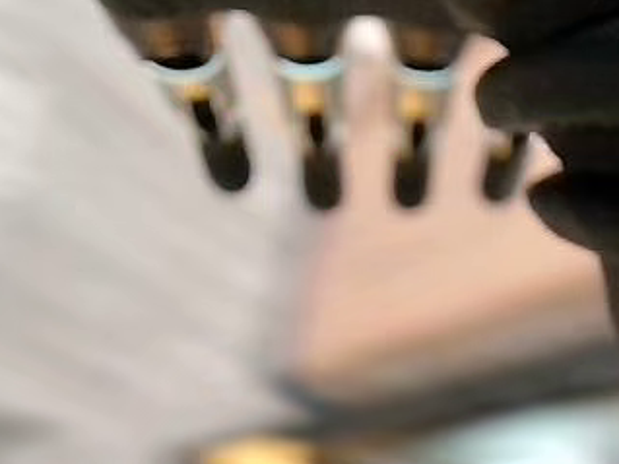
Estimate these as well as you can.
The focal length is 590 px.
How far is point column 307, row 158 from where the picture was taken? 6.1in.
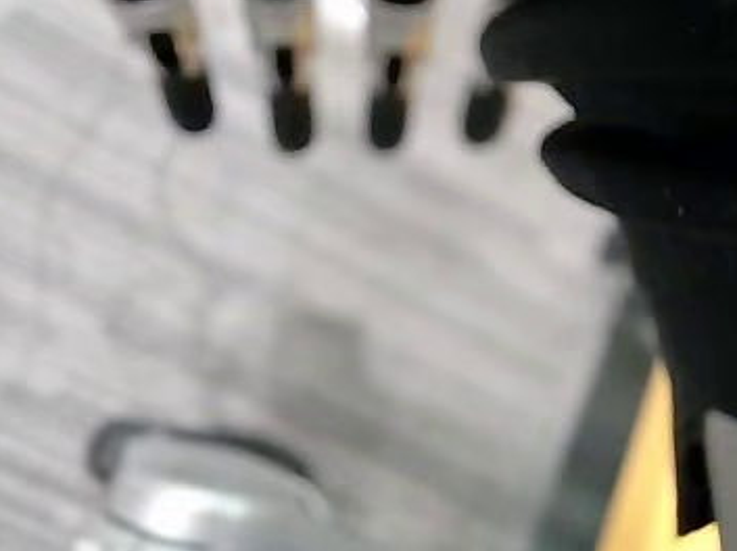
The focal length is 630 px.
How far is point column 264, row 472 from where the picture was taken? 21.5in.
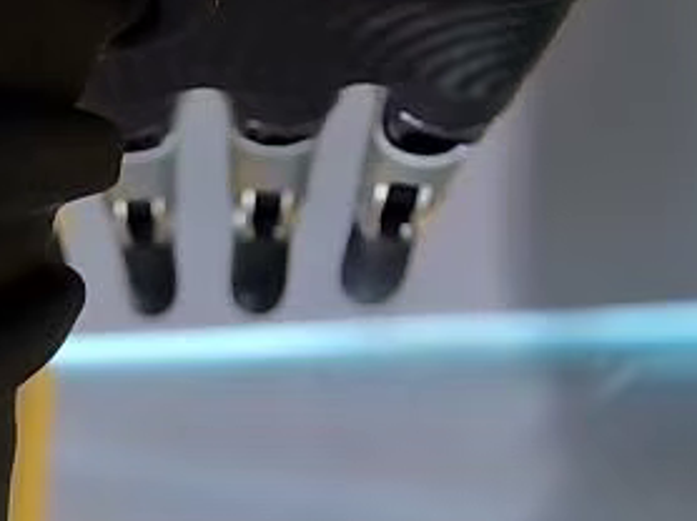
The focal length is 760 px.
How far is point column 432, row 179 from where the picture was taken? 6.7in.
